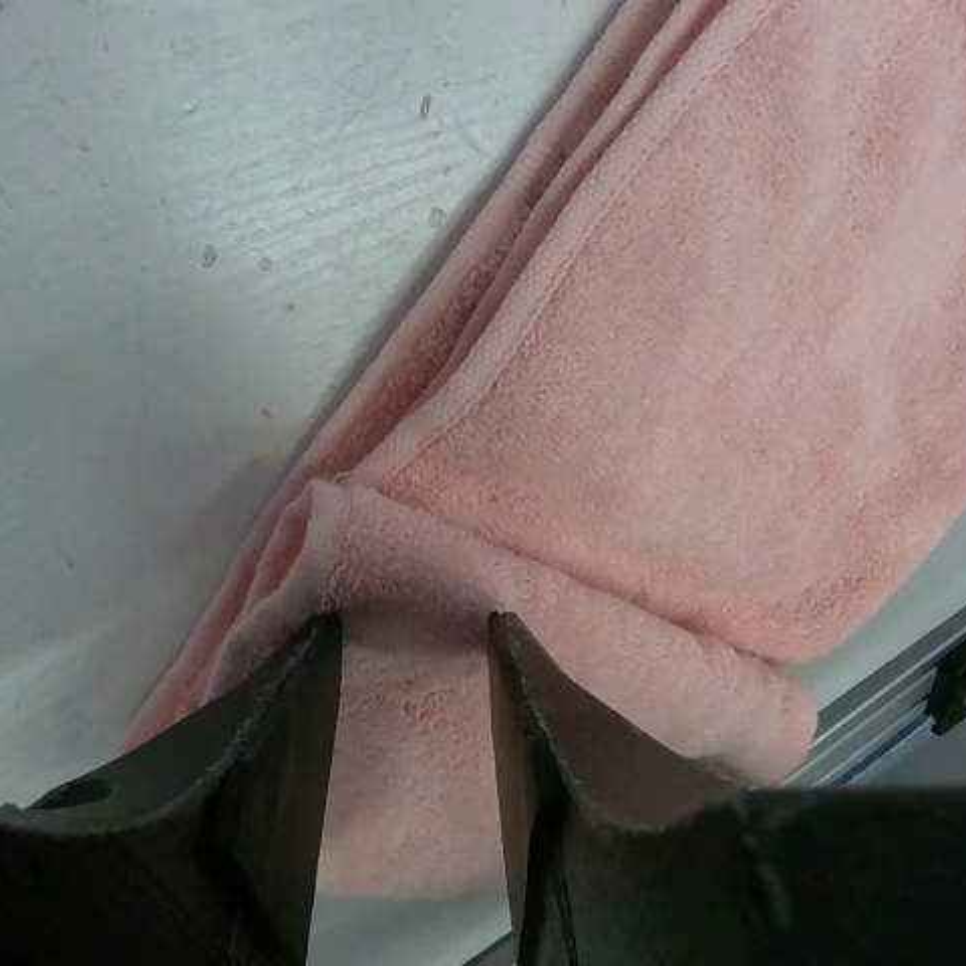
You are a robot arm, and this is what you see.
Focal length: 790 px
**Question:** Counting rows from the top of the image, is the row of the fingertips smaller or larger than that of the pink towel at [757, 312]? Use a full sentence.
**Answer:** The row number is larger for the fingertips.

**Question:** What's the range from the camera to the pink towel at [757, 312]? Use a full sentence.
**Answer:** Relative to the camera, the pink towel sits at a depth of 17.5 cm.

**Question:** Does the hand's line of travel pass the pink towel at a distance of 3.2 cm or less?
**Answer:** No

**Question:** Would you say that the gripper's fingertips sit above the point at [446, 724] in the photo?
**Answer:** Yes.

